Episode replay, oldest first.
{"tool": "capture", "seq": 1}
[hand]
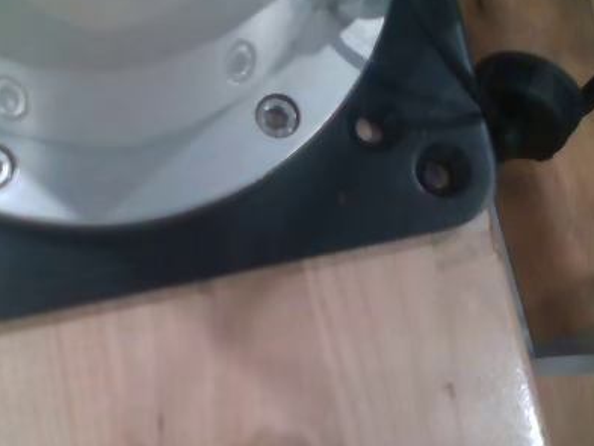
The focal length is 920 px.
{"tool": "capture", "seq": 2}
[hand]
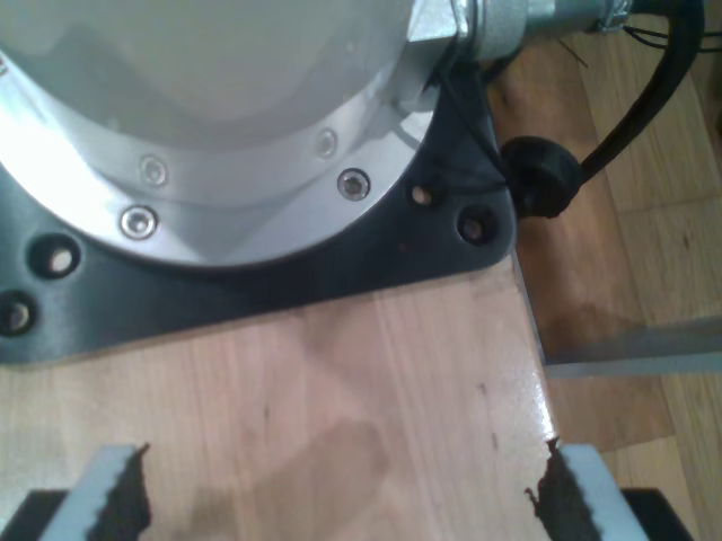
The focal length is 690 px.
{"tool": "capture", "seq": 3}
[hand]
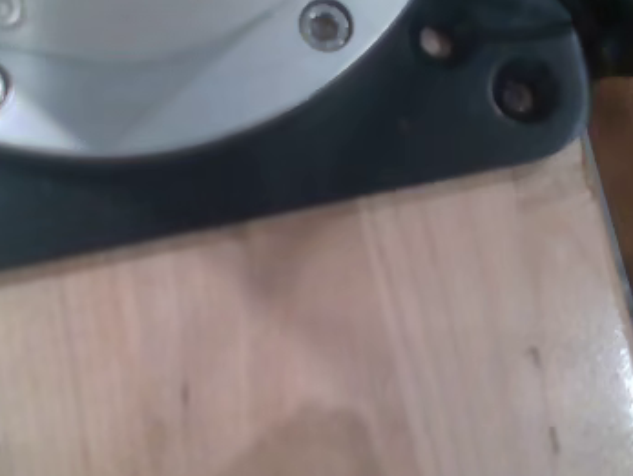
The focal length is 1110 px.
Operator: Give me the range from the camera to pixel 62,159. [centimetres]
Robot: 16.4 centimetres
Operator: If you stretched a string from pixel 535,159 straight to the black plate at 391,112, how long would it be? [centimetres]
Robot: 3.2 centimetres
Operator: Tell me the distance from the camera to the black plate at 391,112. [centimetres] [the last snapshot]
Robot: 17.4 centimetres
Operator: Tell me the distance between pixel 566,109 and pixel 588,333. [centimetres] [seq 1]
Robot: 79.6 centimetres
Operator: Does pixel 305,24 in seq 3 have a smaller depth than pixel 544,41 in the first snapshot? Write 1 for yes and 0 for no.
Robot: 1
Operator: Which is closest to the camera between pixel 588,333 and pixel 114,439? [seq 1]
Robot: pixel 114,439
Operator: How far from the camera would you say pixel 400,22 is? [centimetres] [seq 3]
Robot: 17.3 centimetres
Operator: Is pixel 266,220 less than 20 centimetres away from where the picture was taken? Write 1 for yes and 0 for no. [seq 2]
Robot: 1
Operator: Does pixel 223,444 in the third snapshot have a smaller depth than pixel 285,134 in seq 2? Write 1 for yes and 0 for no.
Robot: 0
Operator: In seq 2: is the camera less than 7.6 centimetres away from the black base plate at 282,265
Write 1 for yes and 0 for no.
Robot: 0
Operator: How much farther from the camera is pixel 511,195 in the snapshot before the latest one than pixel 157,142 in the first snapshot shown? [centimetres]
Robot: 6.6 centimetres
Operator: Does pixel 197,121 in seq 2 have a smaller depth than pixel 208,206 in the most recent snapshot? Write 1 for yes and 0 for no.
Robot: 1
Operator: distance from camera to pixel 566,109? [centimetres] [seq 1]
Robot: 19.6 centimetres
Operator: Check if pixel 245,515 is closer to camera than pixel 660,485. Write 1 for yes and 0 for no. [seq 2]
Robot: 1
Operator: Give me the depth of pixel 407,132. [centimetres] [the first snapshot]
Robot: 19.6 centimetres
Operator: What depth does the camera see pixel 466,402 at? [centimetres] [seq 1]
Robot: 19.2 centimetres
